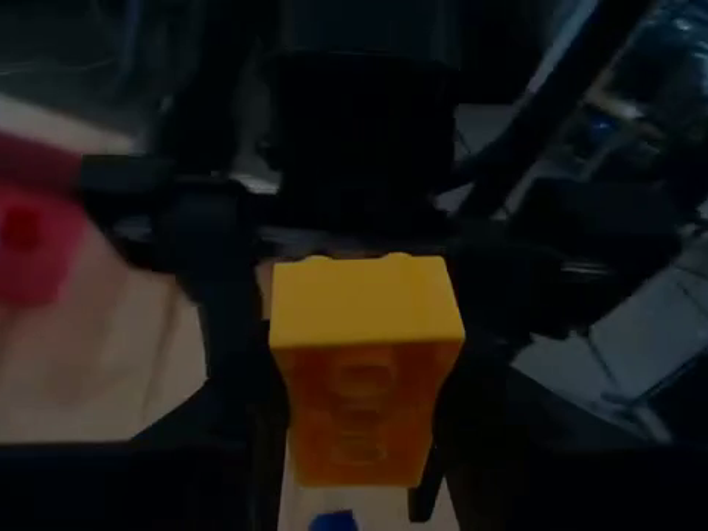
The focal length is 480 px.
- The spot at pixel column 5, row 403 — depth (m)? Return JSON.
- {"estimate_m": 0.349}
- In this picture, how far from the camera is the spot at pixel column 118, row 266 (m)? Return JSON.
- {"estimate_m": 0.504}
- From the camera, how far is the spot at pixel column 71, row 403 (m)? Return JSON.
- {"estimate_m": 0.372}
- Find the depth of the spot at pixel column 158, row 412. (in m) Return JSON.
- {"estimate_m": 0.401}
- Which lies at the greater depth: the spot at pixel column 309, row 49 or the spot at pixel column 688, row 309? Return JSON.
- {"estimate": "spot at pixel column 688, row 309"}
